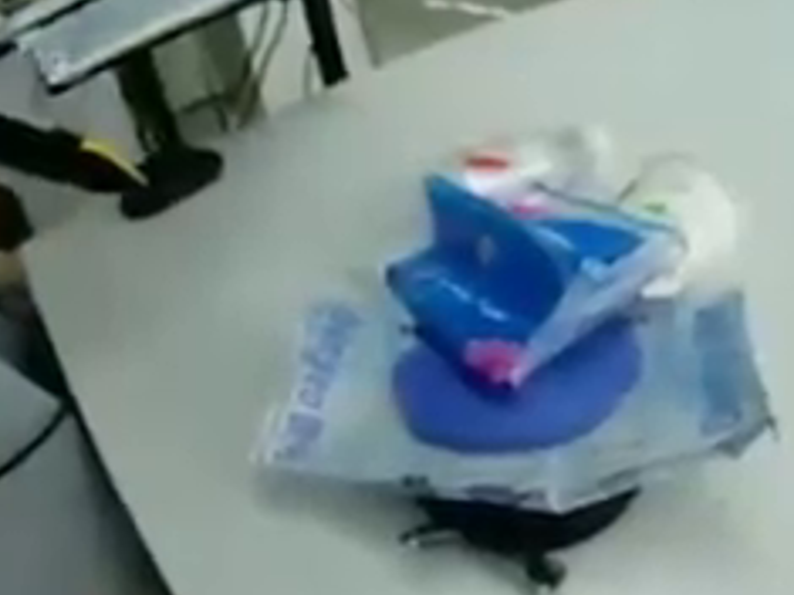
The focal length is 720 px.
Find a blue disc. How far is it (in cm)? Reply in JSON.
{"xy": [586, 383], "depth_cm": 29.3}
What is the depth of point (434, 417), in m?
0.298
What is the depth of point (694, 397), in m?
0.266
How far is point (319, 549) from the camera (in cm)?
28.8
